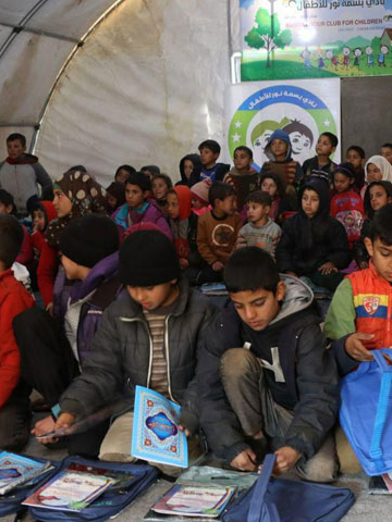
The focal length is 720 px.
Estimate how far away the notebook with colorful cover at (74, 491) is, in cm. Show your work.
Edges: (22, 503), (115, 480)
Physical size ≈ 35.5 cm
Size in pixels = √((115 − 22)² + (503 − 480)²) = 96 px
Depth = focal length × physical size / size in pixels = 720 × 35.5 / 96 = 266.2 cm
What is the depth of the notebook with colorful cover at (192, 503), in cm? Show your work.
Edges: (151, 510), (234, 490)
Physical size ≈ 31.3 cm
Size in pixels = √((234 − 151)² + (510 − 490)²) = 85 px
Depth = focal length × physical size / size in pixels = 720 × 31.3 / 85 = 265.1 cm
